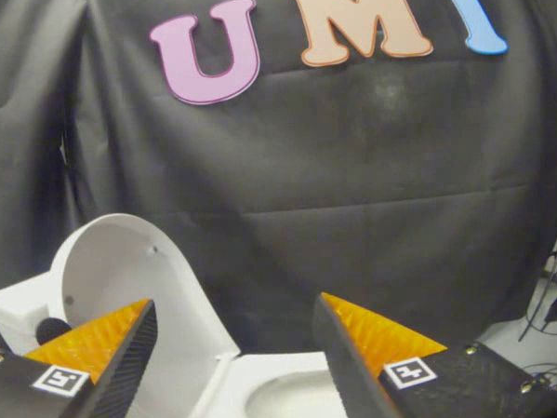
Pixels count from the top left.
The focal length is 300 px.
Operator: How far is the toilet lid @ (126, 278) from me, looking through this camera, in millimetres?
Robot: 430 millimetres
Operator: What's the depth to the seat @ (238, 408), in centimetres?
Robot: 45 centimetres
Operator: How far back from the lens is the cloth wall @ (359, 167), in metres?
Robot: 0.74 metres
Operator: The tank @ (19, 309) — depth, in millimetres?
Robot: 237 millimetres
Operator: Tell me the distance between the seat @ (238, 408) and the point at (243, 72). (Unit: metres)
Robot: 0.88 metres
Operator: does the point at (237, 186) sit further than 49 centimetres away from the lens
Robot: yes
